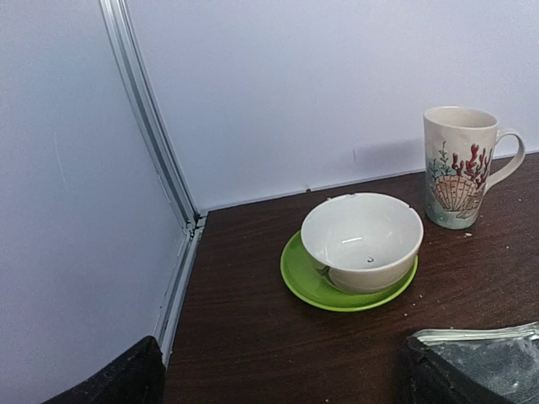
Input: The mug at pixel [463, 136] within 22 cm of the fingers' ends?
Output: No
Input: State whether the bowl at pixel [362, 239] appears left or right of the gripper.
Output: Right
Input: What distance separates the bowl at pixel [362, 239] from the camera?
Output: Around 30 cm
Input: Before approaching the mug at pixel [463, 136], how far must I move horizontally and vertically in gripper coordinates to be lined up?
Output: 19 cm to the right, 6 cm up
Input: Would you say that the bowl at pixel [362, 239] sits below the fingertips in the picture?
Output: No
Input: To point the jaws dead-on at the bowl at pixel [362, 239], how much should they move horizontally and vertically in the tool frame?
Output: 9 cm to the right, 7 cm down
